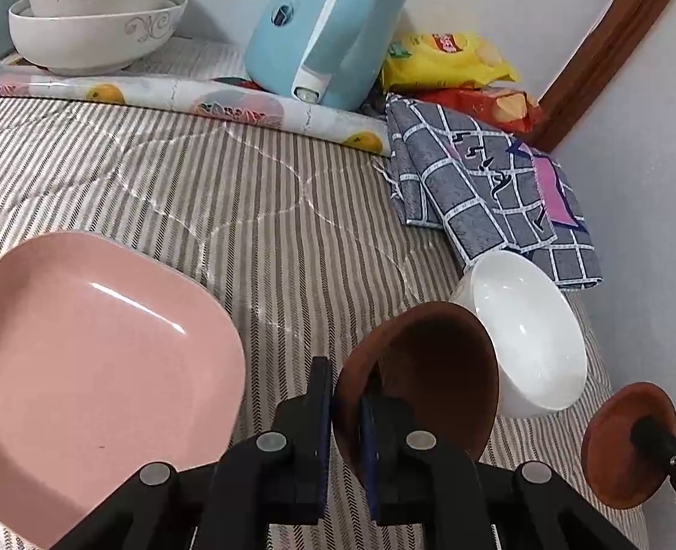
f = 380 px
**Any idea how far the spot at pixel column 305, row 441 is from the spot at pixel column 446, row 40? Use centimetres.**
49

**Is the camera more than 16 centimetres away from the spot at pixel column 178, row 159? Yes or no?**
Yes

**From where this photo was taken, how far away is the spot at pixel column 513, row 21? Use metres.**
0.42

